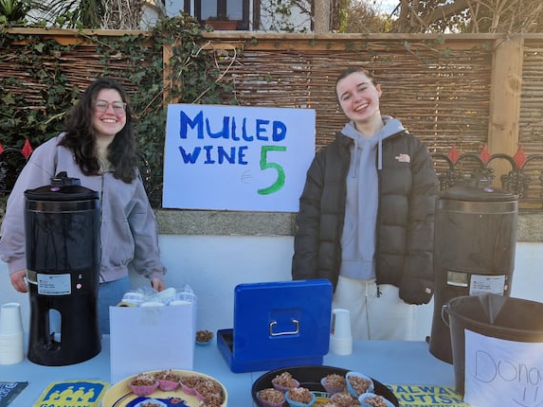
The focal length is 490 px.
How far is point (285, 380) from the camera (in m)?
1.47
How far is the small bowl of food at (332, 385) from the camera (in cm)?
151.2
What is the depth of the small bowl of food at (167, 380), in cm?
151.3
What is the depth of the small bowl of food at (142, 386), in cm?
147.7
